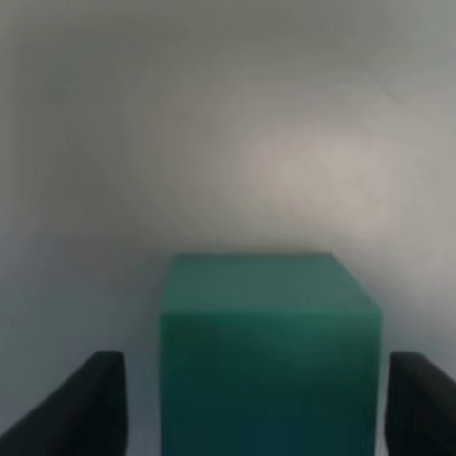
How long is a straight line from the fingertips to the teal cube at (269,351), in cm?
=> Distance from the claw tips to the teal cube at (269,351) is estimated at 1.8 cm.
